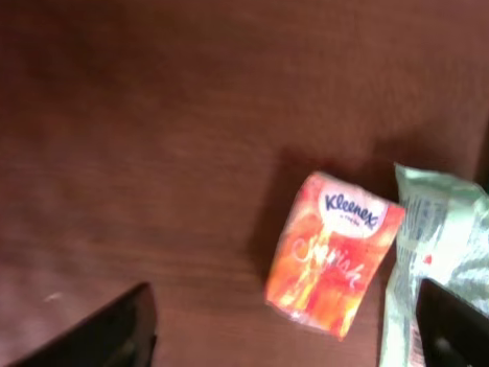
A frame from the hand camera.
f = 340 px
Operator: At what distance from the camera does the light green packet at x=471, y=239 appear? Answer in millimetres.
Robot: Around 168 mm.
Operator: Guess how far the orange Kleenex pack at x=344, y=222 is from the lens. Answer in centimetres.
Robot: Around 17.7 cm.
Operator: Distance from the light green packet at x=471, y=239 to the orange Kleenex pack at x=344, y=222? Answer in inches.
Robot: Around 2.5 in.
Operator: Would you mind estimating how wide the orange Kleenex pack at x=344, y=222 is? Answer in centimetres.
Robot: Around 5.1 cm.
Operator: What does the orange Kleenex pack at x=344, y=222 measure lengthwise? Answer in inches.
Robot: Around 3.1 in.
